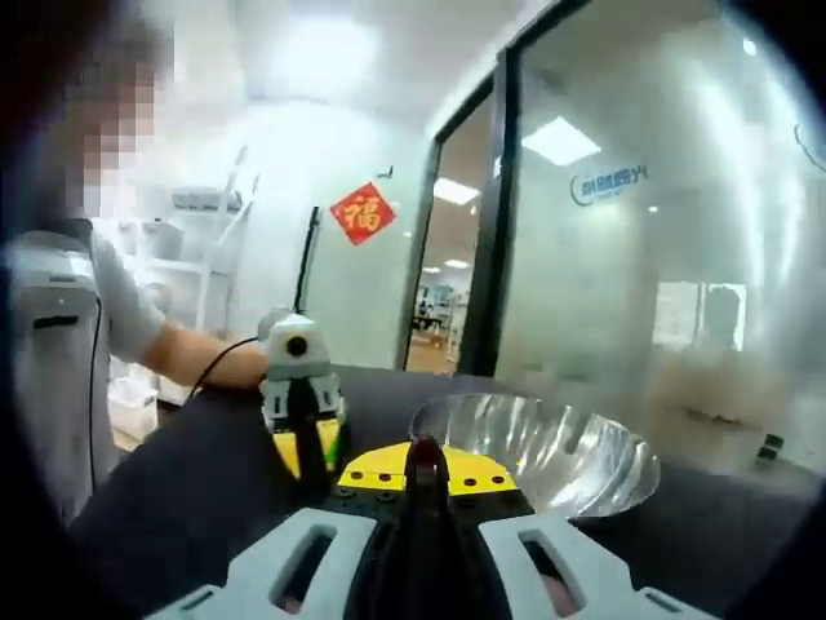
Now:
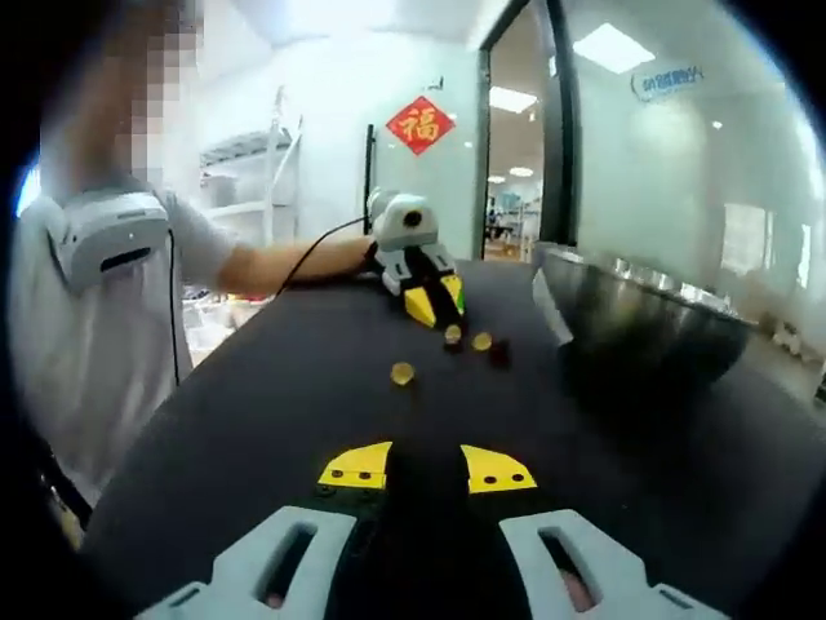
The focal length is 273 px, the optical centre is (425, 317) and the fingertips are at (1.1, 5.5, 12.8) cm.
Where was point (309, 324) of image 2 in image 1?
[212, 444]
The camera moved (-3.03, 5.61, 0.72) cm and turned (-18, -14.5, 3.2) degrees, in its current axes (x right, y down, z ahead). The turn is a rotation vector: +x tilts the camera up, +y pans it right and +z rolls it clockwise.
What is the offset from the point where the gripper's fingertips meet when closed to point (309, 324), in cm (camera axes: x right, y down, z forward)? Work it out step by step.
Match in image 1: (212, 444)
Lens distortion: too large to triangulate
Depth ~ 26.2 cm
Right of the camera ~ -11.9 cm
Down from the camera ~ 0.8 cm
Offset = (right, down, depth) - fingertips = (-11.9, 0.8, 26.2) - (1.1, 5.5, 12.8) = (-13.0, -4.7, 13.4) cm
Is that point where the fingertips would close? no
